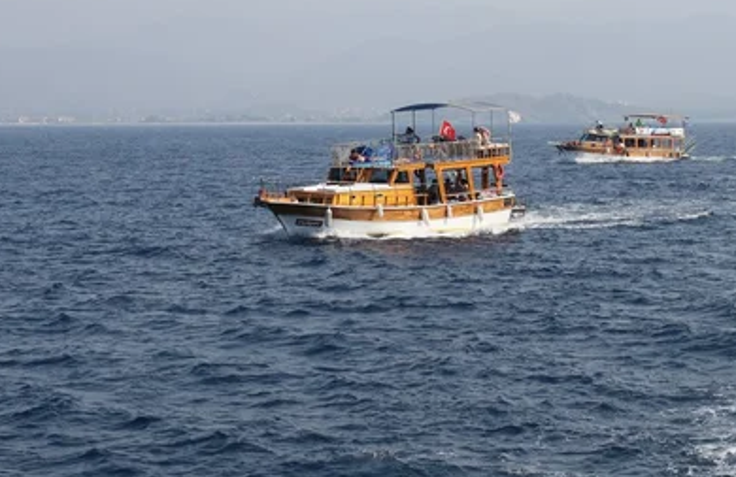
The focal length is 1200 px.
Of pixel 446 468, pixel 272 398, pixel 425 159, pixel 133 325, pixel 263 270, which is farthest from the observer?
pixel 425 159

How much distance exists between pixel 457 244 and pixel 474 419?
34.6 m

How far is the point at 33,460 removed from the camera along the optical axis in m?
28.2

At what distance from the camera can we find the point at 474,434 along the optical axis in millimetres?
29381

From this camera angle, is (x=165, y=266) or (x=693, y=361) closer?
(x=693, y=361)

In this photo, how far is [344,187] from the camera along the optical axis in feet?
212

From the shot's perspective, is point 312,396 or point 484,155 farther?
point 484,155

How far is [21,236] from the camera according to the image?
237 feet

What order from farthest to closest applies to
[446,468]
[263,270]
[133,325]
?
[263,270] > [133,325] > [446,468]

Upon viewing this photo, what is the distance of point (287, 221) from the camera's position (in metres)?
65.6

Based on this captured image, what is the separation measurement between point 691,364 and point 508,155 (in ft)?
125

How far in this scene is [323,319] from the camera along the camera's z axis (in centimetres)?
4512

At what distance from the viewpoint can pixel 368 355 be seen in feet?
128

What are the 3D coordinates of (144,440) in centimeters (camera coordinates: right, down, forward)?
(-544, 492, 2947)

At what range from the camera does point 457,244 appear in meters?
65.0

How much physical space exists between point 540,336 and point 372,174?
26.6 m

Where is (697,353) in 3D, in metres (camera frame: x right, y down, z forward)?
(10.31, 3.60, 37.32)

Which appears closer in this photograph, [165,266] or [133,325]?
[133,325]

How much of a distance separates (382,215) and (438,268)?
791 cm

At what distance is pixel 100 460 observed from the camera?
2801 cm

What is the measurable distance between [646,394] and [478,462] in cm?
739

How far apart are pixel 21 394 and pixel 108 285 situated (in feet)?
63.8

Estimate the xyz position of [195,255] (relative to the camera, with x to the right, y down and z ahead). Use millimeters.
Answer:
(-9006, 883, 62898)
